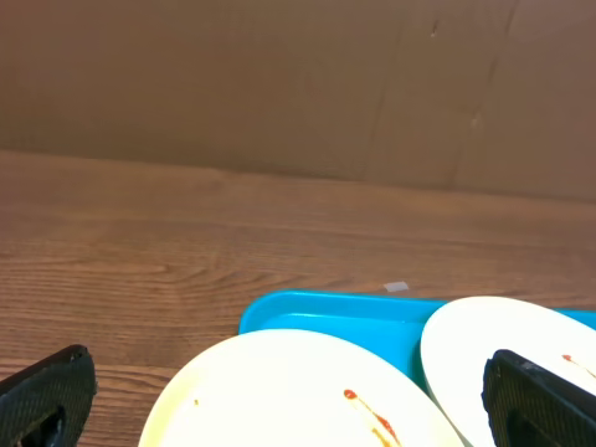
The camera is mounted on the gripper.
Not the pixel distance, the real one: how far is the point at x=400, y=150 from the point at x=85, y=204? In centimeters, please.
44.2 cm
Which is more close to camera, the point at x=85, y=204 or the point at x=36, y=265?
the point at x=36, y=265
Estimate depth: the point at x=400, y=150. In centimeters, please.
61.5 cm
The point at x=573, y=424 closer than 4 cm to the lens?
no
